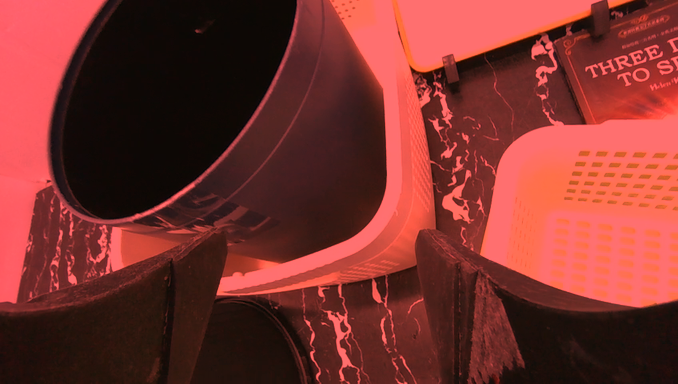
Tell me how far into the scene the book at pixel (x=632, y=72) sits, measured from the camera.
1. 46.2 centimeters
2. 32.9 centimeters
2.
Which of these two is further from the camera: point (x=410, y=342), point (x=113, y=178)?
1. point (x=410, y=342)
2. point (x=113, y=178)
1.
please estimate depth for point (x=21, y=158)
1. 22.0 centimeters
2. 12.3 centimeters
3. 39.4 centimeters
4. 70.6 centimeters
4.
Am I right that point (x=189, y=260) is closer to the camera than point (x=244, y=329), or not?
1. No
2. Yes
2.
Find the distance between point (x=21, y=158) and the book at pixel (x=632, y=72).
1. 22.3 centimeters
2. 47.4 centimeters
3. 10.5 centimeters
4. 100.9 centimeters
4.
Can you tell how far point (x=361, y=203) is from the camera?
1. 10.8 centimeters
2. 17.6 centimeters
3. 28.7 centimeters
3.
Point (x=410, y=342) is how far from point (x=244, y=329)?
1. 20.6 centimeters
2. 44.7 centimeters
1.
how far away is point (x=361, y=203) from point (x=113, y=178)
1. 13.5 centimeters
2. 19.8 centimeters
2.
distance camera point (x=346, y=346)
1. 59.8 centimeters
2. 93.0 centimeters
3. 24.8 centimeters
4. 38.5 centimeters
4.
